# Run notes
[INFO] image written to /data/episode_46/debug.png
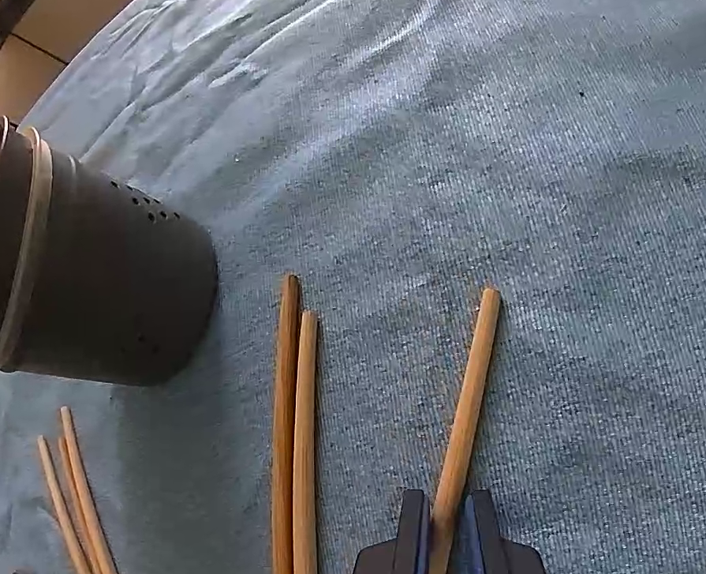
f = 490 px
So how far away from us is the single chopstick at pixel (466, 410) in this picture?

around 12.0cm

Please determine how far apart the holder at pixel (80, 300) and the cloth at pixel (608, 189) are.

around 15.8cm

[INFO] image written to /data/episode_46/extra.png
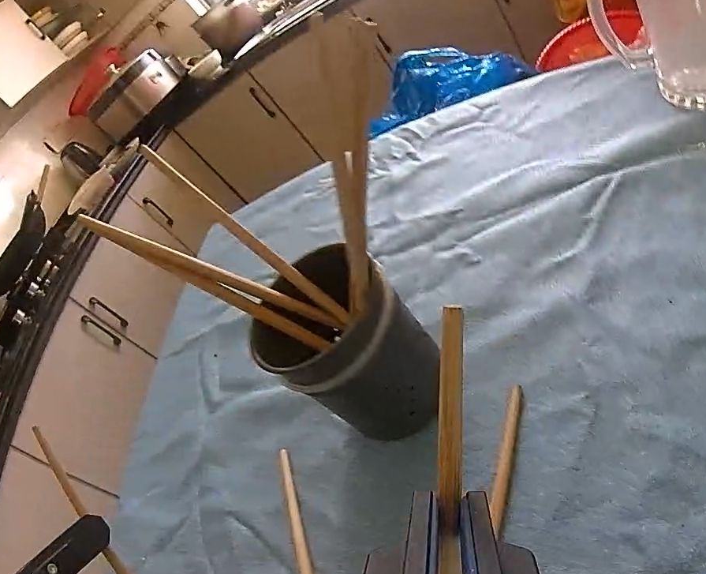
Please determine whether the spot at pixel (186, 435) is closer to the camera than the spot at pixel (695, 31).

no

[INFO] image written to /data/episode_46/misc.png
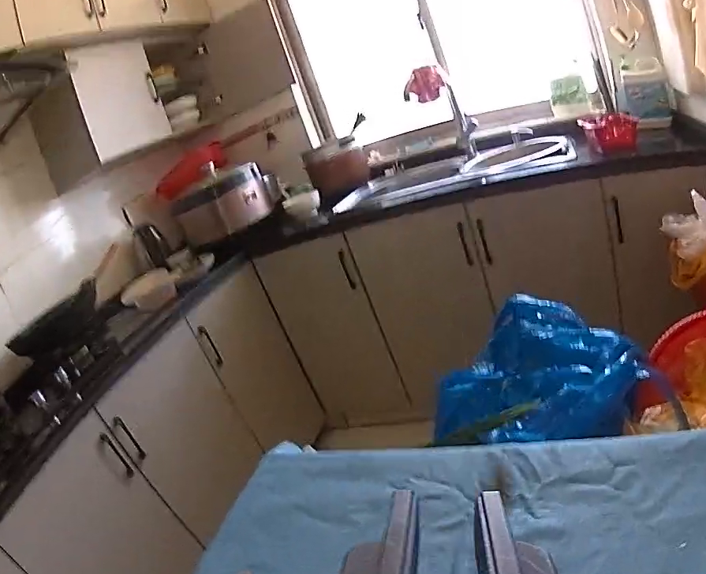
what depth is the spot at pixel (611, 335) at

around 66.2cm

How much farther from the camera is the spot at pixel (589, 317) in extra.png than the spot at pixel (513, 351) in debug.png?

14.2cm

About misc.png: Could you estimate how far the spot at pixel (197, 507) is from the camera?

around 116.0cm

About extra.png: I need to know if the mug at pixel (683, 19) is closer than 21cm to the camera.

no

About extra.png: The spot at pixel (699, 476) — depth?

around 17.1cm

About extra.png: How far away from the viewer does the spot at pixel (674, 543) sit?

around 16.0cm

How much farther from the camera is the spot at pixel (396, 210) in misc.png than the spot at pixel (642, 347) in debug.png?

123.5cm

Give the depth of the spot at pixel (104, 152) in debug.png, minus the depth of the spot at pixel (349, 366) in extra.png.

4.6cm

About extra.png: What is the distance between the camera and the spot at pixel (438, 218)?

around 40.0cm

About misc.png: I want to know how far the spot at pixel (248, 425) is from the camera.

around 143.0cm

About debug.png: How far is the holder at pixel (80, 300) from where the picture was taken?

around 13.3cm

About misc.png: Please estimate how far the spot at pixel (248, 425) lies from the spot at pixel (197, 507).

around 32.9cm

